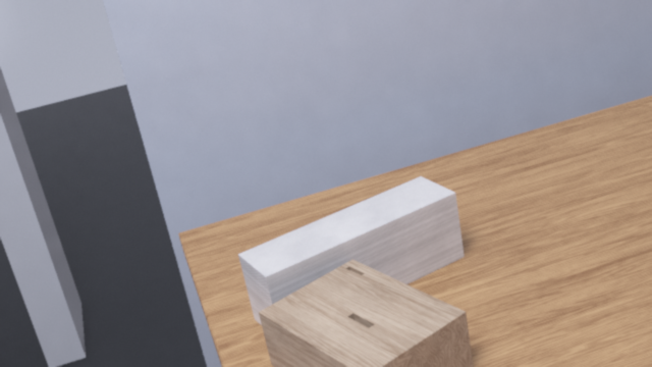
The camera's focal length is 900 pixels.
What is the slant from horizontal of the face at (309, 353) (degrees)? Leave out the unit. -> 90
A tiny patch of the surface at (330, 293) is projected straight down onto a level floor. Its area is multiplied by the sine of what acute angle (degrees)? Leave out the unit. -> 90
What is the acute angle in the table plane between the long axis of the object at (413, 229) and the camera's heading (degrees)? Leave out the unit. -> 64
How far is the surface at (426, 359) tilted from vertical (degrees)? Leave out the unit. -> 0
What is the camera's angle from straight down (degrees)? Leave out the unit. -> 66
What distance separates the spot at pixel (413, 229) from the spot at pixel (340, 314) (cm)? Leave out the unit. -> 18
